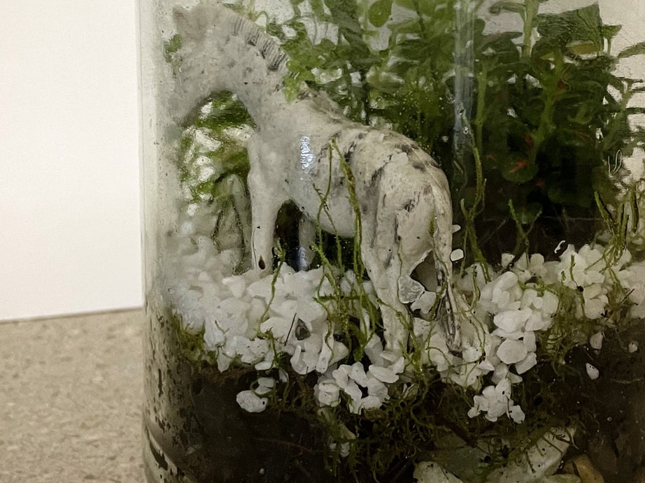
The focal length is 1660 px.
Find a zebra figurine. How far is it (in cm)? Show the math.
Pixel: (324, 168)
Opposite edges: (175, 11), (456, 349)
Apparent size = √((456 - 175)² + (349 - 11)²) = 440 px
Physical size ≈ 7.0 cm
Depth = focal length · physical size / apparent size = 1660 · 7.0 / 440 = 26.4 cm
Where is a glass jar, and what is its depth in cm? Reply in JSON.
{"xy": [415, 34], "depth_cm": 26.8}
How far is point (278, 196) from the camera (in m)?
0.268
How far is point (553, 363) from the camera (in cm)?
26.7
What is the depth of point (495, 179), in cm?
26.6
